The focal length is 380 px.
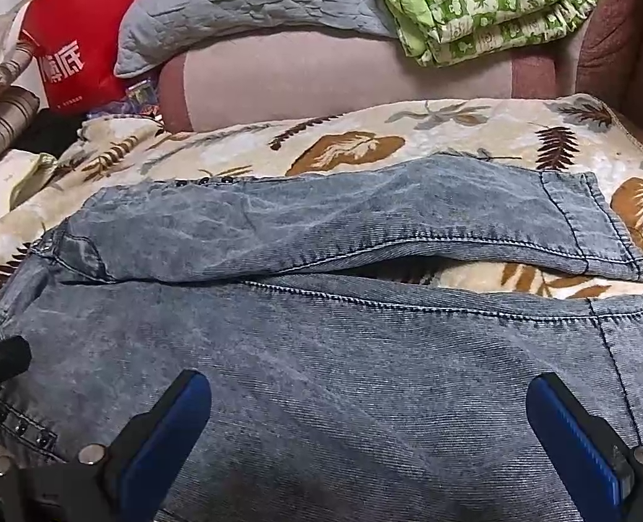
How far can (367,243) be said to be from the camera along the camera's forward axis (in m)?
0.25

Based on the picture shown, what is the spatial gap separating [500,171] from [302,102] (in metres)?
0.44

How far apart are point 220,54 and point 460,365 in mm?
700

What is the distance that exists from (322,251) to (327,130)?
0.33 meters

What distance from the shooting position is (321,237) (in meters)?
0.27

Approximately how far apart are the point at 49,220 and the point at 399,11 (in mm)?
637

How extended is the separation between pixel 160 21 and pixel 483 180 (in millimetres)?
692

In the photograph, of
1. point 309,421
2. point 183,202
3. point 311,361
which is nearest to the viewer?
point 309,421

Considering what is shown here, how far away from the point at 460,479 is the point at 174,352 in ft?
0.64

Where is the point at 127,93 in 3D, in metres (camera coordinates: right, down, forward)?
(-0.434, -0.362, 0.700)

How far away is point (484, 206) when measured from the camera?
259 millimetres

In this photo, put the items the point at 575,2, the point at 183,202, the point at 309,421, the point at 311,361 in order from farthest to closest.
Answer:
the point at 575,2 > the point at 183,202 > the point at 311,361 > the point at 309,421

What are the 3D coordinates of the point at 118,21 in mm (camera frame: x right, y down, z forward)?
(-459, -511, 622)

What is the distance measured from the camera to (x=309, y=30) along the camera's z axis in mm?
600

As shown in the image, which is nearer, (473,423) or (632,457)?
(632,457)

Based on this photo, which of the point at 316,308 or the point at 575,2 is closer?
the point at 316,308

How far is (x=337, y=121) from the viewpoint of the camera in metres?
0.58

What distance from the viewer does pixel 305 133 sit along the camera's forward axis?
54.6 cm

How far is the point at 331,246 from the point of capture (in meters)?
0.27

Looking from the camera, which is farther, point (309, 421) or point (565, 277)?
point (565, 277)

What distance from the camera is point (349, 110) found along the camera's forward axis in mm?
645

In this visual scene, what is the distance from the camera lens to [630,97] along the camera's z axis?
49.0 centimetres

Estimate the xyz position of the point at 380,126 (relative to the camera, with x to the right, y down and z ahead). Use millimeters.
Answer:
(83, -198, 529)
